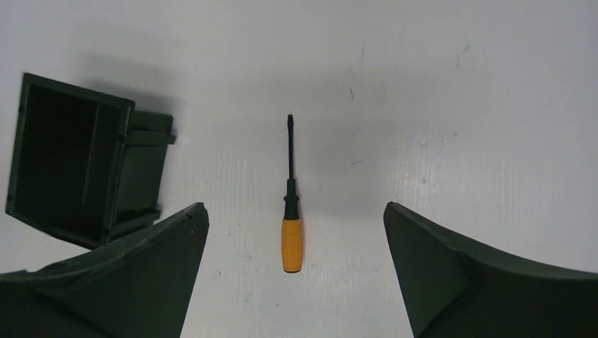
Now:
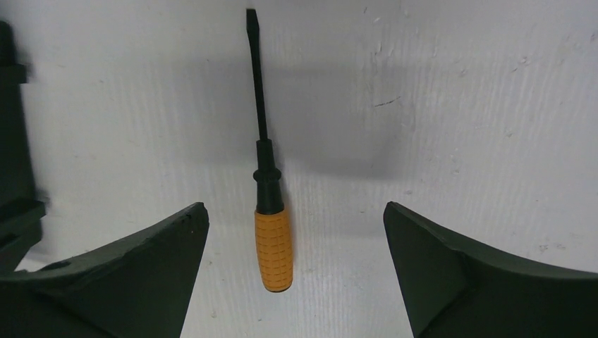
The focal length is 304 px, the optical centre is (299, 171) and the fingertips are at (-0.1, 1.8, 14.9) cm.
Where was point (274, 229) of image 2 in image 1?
[293, 228]
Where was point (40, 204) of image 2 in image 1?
[157, 212]
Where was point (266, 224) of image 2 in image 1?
[288, 226]
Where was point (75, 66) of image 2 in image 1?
[198, 137]
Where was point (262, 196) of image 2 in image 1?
[288, 209]
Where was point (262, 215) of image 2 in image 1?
[286, 220]
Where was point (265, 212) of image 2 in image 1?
[288, 218]
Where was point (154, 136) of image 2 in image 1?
[231, 176]
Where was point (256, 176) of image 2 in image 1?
[285, 198]
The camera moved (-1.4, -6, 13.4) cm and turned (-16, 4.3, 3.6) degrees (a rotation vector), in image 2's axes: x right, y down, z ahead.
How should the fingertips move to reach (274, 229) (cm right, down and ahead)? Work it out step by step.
Same point in image 1: (293, 228)
Lens distortion: small
Without the rotation = (293, 228) rotated by (16, -4.3, -3.6) degrees = (271, 143)
Parallax in y = 143 - 229 = -86 px
Pixels from centre = 143 - 171 = -28 px
Depth = (focal length * move down - pixels from centre * move ahead) / parallax = (304 * (-6) - (-28) * 13.4) / (-86) = (-1824 - (-375.2)) / (-86) = -1448.8 / (-86) = 16.8 cm
Right of the camera = (x - centre x) * depth / focal length = (274 - 299) * 16.8 / 304 = -1.4 cm
Down from the camera = (y - centre y) * depth / focal length = (229 - 171) * 16.8 / 304 = 3.2 cm
Offset = (right, down, depth) - fingertips = (-1.4, 3.2, 16.8) - (-0.1, 1.8, 14.9) = (-1.3, 1.4, 1.9) cm
Would the fingertips close on that exact spot? no
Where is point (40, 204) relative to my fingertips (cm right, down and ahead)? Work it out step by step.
Same point in image 1: (157, 212)
Lens distortion: small
Without the rotation = (157, 212) rotated by (16, -4.3, -3.6) degrees = (129, 136)
Parallax in x = 129 - 40 = 89 px
Pixels from centre = 129 - 299 = -170 px
Depth = (focal length * move right - pixels from centre * move ahead) / parallax = (304 * (-1.4) - (-170) * 13.4) / 89 = (-425.6 - (-2278)) / 89 = 1852.4 / 89 = 20.8 cm
Right of the camera ≈ -18.0 cm
Down from the camera ≈ 2.3 cm
Offset = (right, down, depth) - fingertips = (-18.0, 2.3, 20.8) - (-0.1, 1.8, 14.9) = (-17.9, 0.5, 5.9) cm
Would the fingertips close on that exact spot? no
